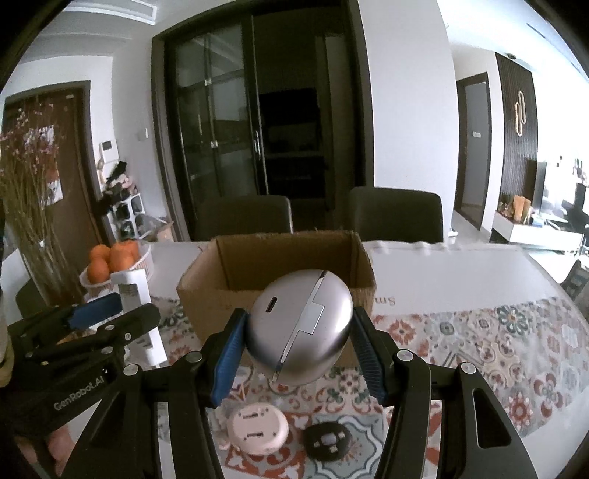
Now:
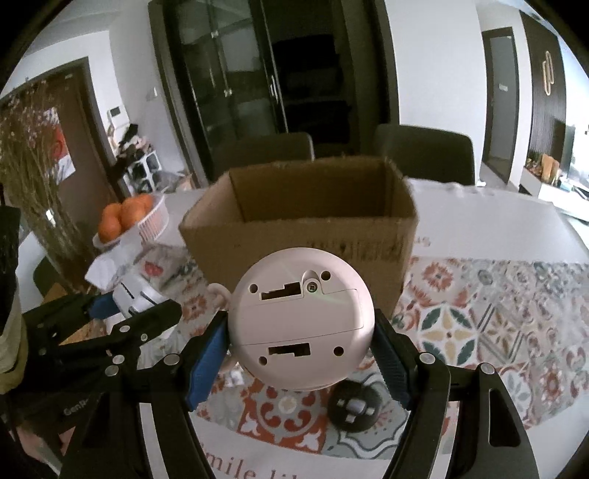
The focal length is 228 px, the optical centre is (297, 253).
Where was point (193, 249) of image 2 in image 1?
[187, 307]
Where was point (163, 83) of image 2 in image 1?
[155, 125]
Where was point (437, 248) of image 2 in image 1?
[402, 306]
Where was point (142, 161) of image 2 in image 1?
[127, 202]
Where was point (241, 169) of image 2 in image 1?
[227, 237]
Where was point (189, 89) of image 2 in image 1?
[178, 134]
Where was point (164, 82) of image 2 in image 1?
[155, 124]
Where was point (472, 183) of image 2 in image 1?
[440, 240]
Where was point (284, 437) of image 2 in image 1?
[267, 470]
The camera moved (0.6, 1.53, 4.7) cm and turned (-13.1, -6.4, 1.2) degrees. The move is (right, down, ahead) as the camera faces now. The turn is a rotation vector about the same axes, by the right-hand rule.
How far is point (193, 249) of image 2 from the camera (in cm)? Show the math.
Same point in image 1: (187, 307)
Lens distortion: too large to triangulate
Depth by eye ~ 22.6 cm
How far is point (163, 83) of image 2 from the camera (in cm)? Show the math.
Same point in image 1: (155, 125)
Lens distortion: too large to triangulate
Depth by eye ~ 109.8 cm
